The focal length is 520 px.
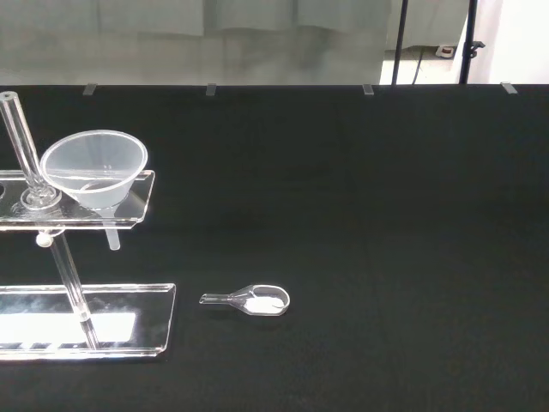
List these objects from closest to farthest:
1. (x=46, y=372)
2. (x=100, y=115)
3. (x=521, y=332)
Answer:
(x=46, y=372)
(x=521, y=332)
(x=100, y=115)

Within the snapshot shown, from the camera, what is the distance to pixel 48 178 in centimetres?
44.4

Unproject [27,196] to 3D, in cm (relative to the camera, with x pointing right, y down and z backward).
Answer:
(-22.9, -0.9, -48.6)

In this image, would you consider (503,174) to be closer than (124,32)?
Yes

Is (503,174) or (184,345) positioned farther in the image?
(503,174)

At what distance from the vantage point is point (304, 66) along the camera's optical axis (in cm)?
124.1

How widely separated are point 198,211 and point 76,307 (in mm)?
228

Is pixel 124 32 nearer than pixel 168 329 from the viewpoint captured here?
No

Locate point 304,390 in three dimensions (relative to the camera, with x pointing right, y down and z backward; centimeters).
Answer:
(2.8, 18.9, -54.1)

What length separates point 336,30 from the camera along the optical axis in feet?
3.90

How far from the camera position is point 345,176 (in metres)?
0.83

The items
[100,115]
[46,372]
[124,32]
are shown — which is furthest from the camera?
[124,32]

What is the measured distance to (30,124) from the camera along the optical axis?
3.023 ft

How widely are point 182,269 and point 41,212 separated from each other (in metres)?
0.23

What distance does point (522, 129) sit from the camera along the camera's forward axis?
0.94 meters

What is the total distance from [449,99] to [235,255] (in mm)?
582

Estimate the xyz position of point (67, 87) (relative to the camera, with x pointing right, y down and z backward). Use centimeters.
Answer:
(-40.6, -23.1, -102.5)

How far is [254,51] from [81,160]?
0.80 meters

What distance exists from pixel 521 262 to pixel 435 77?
1.79m

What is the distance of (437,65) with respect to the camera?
239.6cm

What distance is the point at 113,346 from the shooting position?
1.891 ft

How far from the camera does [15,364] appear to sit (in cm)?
55.8

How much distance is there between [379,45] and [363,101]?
27.8cm
